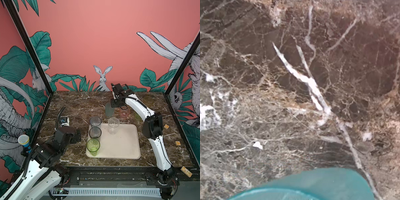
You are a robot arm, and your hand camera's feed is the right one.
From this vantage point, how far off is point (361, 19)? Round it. approx. 8 inches
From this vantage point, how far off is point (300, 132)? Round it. approx. 9 inches
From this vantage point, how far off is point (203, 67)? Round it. approx. 10 inches
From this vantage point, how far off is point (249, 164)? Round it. approx. 9 inches
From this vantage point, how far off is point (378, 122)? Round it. approx. 7 inches
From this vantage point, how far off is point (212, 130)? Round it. approx. 10 inches
